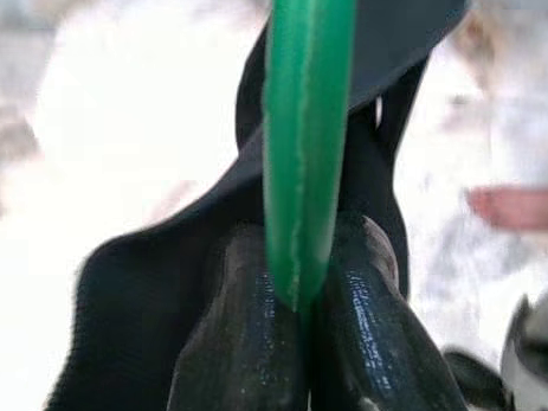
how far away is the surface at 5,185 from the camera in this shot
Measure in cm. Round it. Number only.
95
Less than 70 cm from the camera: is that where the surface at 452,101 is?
No
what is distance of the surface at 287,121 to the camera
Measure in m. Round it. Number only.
0.06
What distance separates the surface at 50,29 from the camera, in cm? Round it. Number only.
114
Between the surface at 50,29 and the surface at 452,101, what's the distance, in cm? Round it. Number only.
94
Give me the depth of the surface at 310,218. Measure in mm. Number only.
63
